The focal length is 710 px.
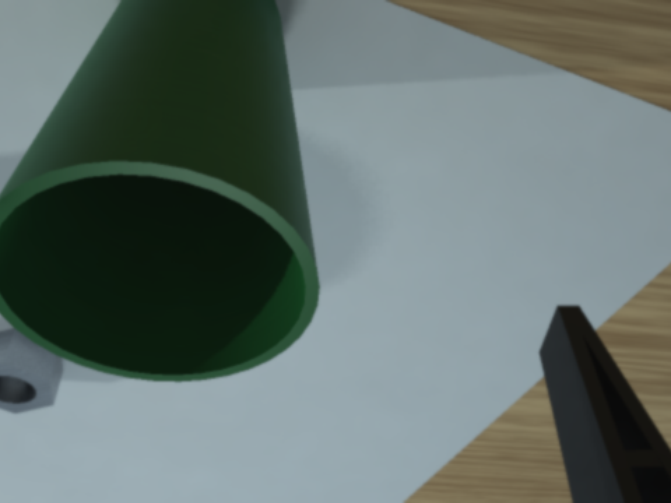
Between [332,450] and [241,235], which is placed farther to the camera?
[332,450]

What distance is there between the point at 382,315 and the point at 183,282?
158mm

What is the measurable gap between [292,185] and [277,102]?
0.028 metres

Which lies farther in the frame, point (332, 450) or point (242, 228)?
point (332, 450)

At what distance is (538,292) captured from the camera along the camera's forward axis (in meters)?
0.325

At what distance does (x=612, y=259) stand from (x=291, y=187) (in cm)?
20.8

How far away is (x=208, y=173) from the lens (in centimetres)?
12.8

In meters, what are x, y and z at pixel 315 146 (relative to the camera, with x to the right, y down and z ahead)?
(-0.007, -0.039, 0.259)

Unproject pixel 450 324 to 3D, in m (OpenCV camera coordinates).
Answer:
(0.055, 0.035, 0.341)

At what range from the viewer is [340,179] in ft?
0.891

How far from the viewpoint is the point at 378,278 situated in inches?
12.39

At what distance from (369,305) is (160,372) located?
16.5cm

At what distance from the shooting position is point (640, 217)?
0.954 feet

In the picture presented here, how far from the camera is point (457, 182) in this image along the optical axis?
274 mm

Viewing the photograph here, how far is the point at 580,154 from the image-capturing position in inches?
10.46

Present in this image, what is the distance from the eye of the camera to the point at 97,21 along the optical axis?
22.1 centimetres
